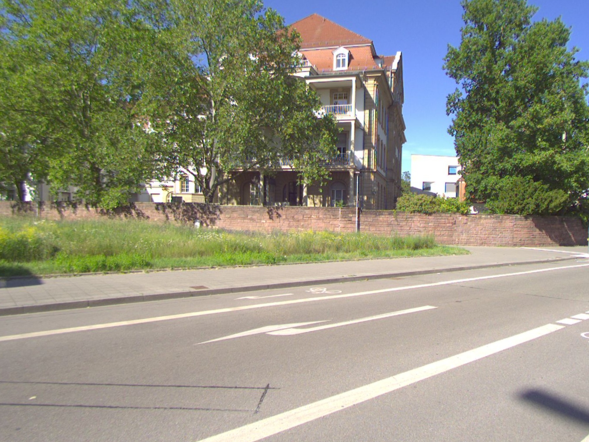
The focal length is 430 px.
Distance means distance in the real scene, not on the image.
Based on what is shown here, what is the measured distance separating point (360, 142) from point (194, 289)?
35.1 meters

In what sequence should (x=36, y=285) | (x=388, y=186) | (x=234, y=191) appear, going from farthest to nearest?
1. (x=388, y=186)
2. (x=234, y=191)
3. (x=36, y=285)

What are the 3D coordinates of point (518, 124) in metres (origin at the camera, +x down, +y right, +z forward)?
(-6.88, 16.68, 31.64)

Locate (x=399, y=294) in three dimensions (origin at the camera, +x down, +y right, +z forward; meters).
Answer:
(1.59, 2.36, 9.61)

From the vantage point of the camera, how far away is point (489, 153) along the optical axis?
34292 mm

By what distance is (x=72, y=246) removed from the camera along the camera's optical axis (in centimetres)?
1243

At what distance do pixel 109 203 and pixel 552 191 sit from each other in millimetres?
32406

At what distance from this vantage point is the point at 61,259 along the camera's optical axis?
11246 millimetres

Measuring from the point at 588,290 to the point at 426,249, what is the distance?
9.69 meters

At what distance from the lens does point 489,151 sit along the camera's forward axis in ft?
127

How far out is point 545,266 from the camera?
16905 mm

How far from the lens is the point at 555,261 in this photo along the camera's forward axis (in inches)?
775

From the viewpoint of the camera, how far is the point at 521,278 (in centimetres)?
1287

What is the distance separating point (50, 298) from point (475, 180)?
59455mm

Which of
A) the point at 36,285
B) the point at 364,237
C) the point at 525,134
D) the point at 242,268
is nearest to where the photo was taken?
the point at 36,285

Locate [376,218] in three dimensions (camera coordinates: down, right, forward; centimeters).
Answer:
(-19, 566, 2974)

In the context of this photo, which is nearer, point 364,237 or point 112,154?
point 364,237

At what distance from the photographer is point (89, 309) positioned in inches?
308

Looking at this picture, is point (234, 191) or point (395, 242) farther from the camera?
point (234, 191)

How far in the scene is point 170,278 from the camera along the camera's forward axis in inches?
417

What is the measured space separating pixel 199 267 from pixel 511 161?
28591 millimetres

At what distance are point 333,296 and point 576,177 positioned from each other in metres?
29.5
